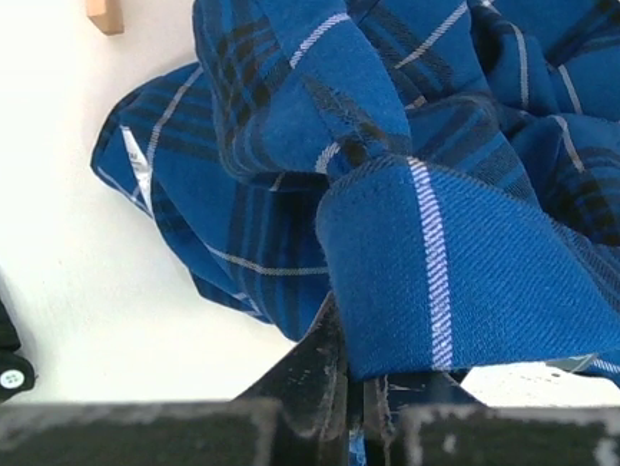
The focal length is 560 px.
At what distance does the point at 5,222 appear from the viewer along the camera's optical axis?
1.180 ft

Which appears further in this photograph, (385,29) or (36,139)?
(36,139)

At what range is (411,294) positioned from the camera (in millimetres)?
96

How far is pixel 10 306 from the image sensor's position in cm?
34.9

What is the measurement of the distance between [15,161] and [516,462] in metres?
0.392

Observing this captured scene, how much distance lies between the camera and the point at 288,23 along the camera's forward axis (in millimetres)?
161

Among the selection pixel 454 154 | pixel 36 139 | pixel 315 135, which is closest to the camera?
pixel 315 135

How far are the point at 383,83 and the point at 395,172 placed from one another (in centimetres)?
4.5

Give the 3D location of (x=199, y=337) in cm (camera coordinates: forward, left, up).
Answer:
(33.4, 6.4, -6.1)

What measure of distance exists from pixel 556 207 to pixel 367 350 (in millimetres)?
161

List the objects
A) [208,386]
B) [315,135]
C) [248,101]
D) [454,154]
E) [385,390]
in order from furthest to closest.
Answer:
[208,386], [454,154], [248,101], [315,135], [385,390]

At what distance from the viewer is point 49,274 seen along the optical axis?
35.1 centimetres

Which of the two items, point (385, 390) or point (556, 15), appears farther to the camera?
point (556, 15)

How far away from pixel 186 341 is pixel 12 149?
166mm

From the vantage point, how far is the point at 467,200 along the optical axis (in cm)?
10.3

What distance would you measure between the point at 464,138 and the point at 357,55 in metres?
0.073

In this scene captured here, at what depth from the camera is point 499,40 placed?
0.277 metres

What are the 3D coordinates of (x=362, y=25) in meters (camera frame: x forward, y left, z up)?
(0.240, -0.023, 0.090)

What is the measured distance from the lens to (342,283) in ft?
0.346

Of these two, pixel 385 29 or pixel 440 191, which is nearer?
pixel 440 191

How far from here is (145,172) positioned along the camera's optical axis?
29.4 cm

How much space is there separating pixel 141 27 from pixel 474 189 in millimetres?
327

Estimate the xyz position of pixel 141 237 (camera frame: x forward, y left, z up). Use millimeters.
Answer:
(348, 101, -3)
